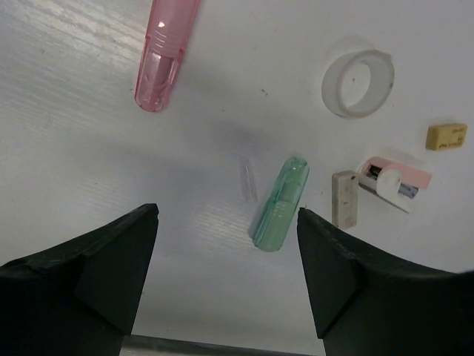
### Left of the end effector or right of it, where's the pink stub near (172, 16)?
left

### What's the along-axis gap between the gripper tips and the pink stub near (172, 16)?
10.6 centimeters

